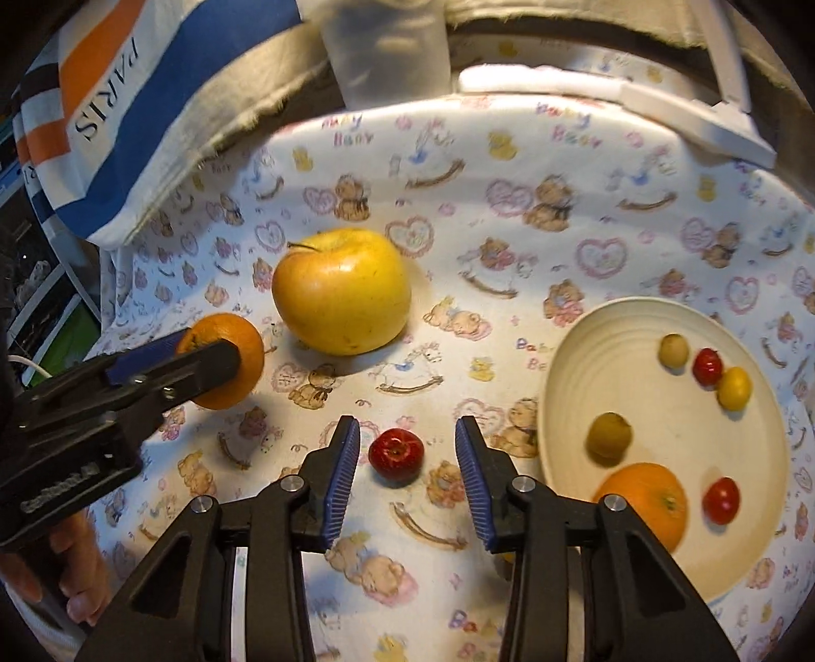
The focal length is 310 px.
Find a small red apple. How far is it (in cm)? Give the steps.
Location: (397, 451)
Endpoints: (368, 448), (422, 460)
Size in the image = √((422 − 368)² + (460 − 448)²) = 55 px
True size ≈ 2.7 cm
Depth = focal length × true size ÷ size in the image = 310 × 2.7 ÷ 55 = 15.2 cm
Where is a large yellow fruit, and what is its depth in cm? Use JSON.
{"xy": [341, 285], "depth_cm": 16.8}
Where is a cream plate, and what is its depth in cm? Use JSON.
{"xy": [606, 366], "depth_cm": 16.6}
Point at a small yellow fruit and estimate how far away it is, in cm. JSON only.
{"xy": [675, 350], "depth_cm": 14.7}
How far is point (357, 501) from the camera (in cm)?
14.6
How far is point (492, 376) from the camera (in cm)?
18.7
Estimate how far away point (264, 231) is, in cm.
24.7
